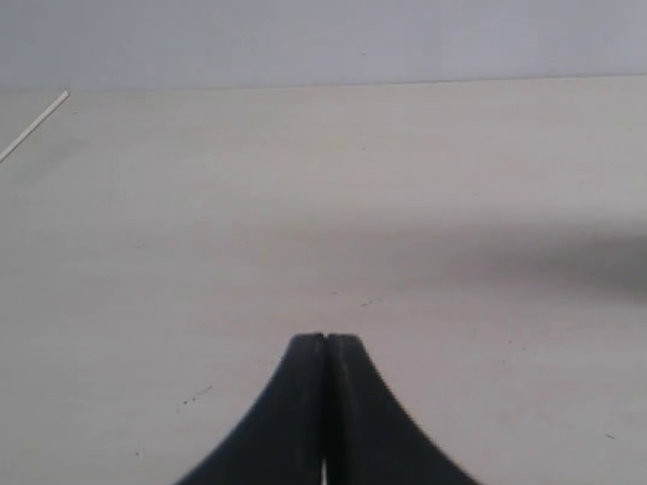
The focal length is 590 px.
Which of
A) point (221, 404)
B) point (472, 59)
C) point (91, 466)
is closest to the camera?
point (91, 466)

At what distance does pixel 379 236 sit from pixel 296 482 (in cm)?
36.6

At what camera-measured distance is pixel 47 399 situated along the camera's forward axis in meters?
0.333

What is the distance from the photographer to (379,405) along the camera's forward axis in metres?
0.089

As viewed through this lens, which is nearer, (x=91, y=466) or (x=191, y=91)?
(x=91, y=466)

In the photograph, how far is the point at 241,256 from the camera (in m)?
0.422

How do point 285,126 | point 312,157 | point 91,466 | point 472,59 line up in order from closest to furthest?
point 91,466 < point 312,157 < point 285,126 < point 472,59

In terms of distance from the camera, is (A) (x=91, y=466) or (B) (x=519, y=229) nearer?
(A) (x=91, y=466)

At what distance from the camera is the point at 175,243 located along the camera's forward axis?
1.440 ft

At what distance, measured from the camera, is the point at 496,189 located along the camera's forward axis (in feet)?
1.543

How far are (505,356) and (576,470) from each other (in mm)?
71

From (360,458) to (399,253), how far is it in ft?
1.127

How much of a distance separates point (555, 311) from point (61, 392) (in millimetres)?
291

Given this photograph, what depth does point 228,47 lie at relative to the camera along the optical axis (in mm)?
637

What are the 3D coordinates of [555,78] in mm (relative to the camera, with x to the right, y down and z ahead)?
(251, -178, 636)

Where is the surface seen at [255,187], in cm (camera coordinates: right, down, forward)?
(-5.7, -4.6, 49.4)

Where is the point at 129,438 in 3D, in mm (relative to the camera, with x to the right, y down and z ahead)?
(-99, 101, 310)

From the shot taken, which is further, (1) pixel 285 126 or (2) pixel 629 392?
(1) pixel 285 126

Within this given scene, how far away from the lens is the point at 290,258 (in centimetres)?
41.7

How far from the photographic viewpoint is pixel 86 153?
0.561m

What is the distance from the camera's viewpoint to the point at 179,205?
1.574 feet

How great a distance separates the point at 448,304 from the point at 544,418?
9.0cm

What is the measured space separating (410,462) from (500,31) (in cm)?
61.3
